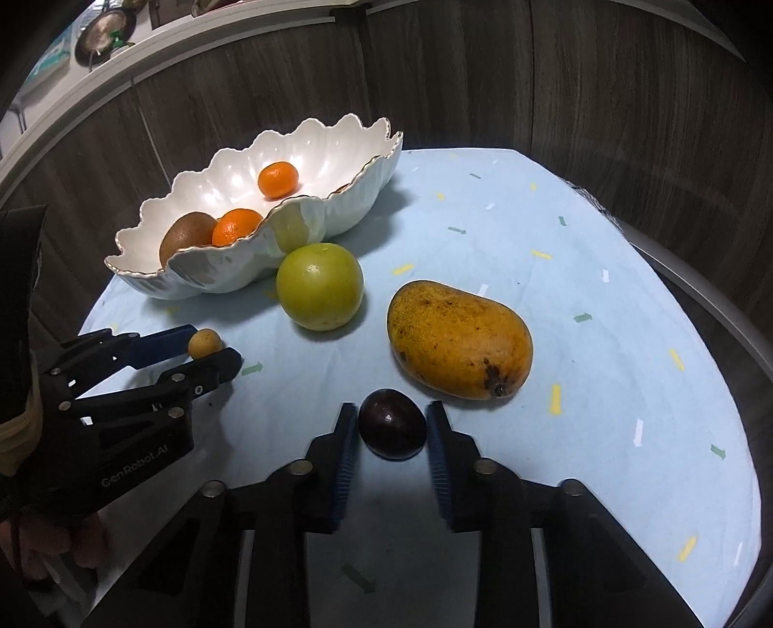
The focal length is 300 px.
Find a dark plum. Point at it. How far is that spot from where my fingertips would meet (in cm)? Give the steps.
Where the fingertips would meet: pixel (392, 415), depth ≈ 12.9 cm
Dark plum: pixel (393, 423), depth ≈ 10.6 cm
Forward = object depth − fingertip depth = 10.6 − 12.9 = -2.3 cm
Right of the fingertips ≈ 0.0 cm
Down from the fingertips ≈ -0.3 cm
Straight-line distance = √(forward² + right² + down²) = √((-2.3)² + 0.0² + (-0.3)²) = 2.3 cm
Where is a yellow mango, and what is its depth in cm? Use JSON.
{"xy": [459, 346], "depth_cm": 11.0}
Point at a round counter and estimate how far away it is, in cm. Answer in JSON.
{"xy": [532, 232], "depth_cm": 20.1}
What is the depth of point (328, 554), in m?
0.092
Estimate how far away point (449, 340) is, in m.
0.112
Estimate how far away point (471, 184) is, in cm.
26.3
